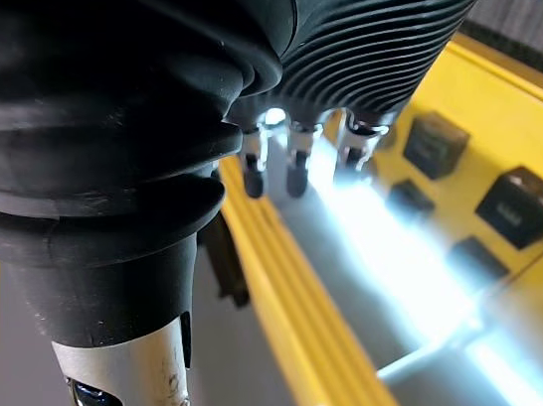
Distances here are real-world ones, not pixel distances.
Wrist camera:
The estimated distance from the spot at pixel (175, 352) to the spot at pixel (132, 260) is 34 millimetres.
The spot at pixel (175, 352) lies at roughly 78 millimetres from the camera.
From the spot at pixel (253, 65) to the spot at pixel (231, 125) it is 14 millimetres.
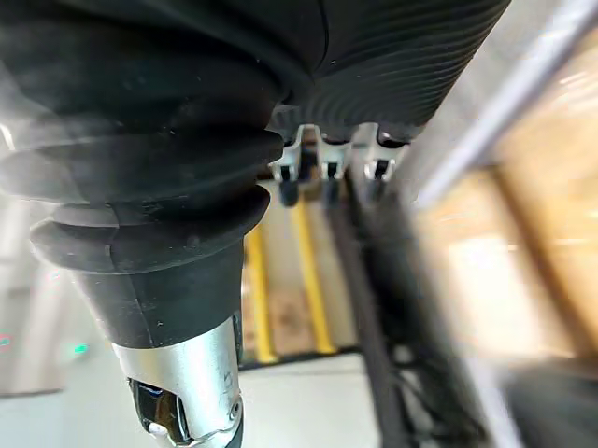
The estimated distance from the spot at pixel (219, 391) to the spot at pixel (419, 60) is 109 millimetres.
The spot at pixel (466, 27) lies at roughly 65 millimetres from the camera.
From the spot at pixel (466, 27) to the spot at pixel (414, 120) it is 39 millimetres.
